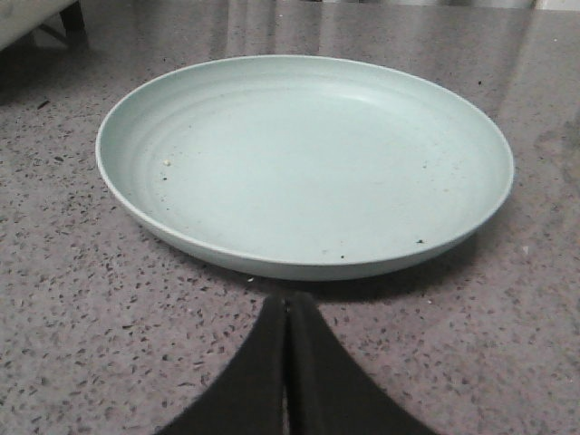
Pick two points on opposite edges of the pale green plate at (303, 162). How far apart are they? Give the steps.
Real size ≈ 18.0 cm
Edge pixels: (98, 168), (514, 168)
Size in pixels = 514 - 98 = 416 px
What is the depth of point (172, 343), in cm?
15.4
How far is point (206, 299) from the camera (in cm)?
17.0
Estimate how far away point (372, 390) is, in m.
0.072
